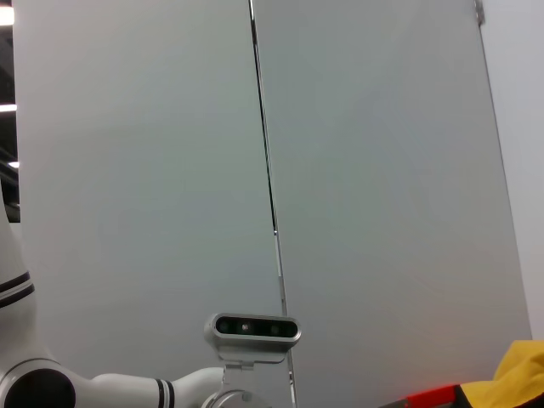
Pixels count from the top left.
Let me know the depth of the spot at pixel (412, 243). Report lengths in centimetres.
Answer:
Maybe 81.8 centimetres.
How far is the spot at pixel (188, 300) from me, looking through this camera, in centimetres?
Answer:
The depth is 76.2 centimetres.
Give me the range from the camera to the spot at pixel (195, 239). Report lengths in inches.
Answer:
Its depth is about 30.9 inches.
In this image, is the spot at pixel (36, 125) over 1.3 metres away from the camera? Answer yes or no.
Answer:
No.
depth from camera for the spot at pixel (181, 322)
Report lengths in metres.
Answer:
Estimated at 0.754 metres.
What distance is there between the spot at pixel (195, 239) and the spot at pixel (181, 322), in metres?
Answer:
It comes to 0.124 metres.
